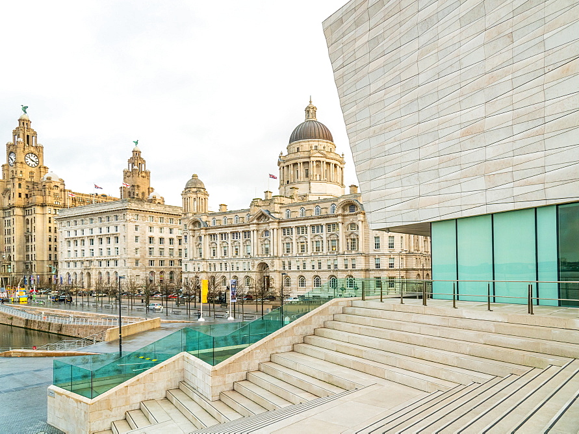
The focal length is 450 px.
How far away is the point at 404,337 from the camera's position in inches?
582

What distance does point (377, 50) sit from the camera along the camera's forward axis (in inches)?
932

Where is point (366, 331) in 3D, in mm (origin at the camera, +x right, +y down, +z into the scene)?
(2808, 4168, 16384)

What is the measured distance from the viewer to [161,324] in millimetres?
46882

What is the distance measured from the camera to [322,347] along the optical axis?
16.5 metres

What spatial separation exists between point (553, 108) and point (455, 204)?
559 cm

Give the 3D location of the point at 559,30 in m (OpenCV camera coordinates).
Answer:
(9.61, -6.66, 16.17)

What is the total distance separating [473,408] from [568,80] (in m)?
13.0

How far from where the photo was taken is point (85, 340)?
4096 centimetres

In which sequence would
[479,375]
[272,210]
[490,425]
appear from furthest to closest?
[272,210] > [479,375] > [490,425]

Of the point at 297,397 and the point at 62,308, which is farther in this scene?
the point at 62,308

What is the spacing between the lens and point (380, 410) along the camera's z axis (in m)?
10.2

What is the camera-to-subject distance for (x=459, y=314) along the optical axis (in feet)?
49.4

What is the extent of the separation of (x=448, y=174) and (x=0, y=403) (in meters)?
22.8

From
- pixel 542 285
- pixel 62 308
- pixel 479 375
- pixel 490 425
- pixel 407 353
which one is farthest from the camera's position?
pixel 62 308

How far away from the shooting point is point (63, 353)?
3228 centimetres

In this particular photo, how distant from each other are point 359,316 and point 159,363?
792 cm

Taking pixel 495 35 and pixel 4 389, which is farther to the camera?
pixel 4 389

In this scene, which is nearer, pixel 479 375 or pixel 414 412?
pixel 414 412

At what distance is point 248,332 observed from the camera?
16.6 m

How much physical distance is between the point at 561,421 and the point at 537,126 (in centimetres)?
1347

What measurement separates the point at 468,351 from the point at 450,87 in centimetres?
1234

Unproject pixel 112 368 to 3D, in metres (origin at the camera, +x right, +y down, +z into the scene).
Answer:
(-6.40, 5.47, 16.21)
